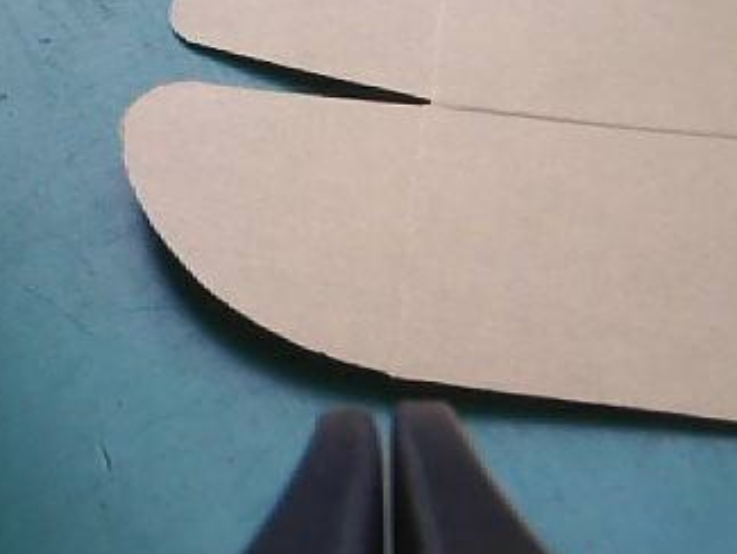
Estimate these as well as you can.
1. I'd like the distance from the camera to point column 595, row 491.
290mm
2. What's the camera's distance to point column 266, row 198?
345mm
3. Calculate the distance from point column 48, row 280 to point column 94, row 330.
23mm
4. depth of point column 182, row 298
326mm
5. How much distance separates the camera from point column 159, row 257?
334mm
